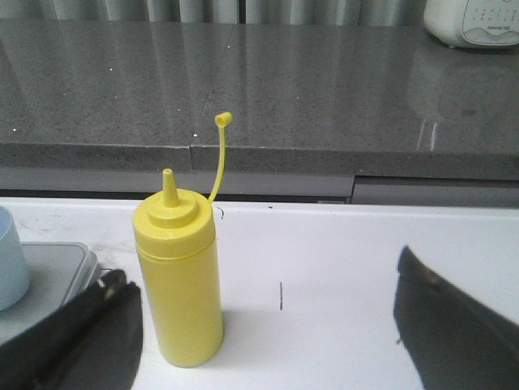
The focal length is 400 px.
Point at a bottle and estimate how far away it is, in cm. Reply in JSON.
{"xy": [173, 223], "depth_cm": 28.9}
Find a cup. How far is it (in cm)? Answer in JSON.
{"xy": [15, 276], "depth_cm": 38.0}
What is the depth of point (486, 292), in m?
0.450
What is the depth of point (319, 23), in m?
1.099
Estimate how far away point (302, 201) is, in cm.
58.4
